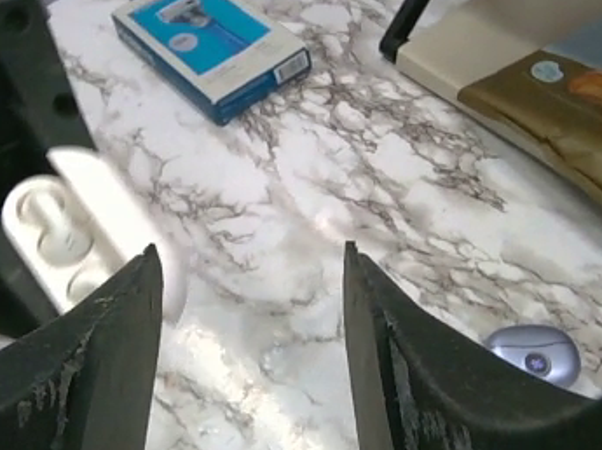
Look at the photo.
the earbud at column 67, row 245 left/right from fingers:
56 mm left
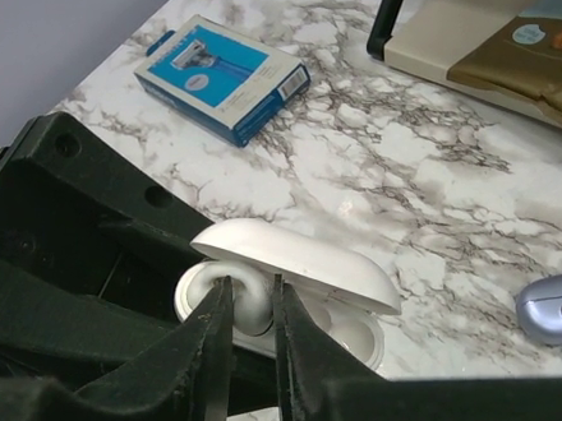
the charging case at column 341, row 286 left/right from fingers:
25 mm right
